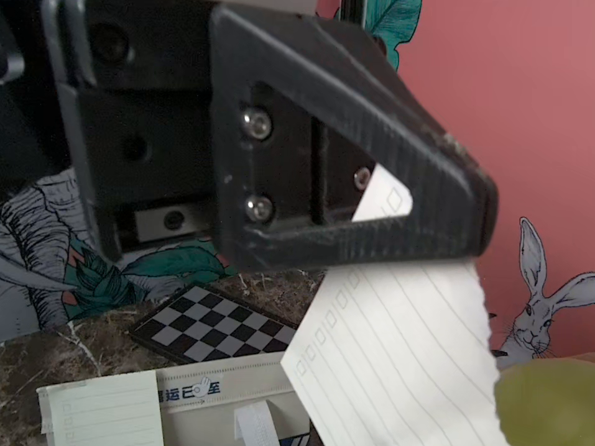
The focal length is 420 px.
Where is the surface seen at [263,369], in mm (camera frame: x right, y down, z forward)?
(-26, 120, 379)

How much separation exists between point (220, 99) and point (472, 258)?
7.4 centimetres

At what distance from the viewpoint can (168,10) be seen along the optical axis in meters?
0.11

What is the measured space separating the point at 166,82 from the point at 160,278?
0.82 m

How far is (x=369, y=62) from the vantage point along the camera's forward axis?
108 millimetres

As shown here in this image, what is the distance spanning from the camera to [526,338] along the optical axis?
1.931 feet

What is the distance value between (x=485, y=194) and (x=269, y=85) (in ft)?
0.20

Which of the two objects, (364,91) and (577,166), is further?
(577,166)

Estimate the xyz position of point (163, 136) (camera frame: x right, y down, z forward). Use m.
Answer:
(-0.033, -0.021, 0.126)

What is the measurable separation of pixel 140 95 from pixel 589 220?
0.55 meters

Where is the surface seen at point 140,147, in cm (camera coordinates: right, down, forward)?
(-3.9, -1.8, 12.6)

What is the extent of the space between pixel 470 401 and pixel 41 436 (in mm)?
684

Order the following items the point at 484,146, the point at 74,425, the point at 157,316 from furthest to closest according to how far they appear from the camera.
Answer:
the point at 157,316, the point at 484,146, the point at 74,425

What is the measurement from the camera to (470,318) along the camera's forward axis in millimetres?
85

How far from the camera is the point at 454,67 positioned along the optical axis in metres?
0.64

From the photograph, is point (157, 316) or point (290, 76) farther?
point (157, 316)

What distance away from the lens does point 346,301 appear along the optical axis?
115 mm

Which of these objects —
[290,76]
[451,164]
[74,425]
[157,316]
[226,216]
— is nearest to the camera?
[451,164]

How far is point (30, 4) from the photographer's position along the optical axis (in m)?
0.19

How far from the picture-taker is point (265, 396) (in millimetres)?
382

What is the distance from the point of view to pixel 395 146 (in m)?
0.09

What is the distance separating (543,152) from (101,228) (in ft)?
1.83

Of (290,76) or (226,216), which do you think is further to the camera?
(226,216)
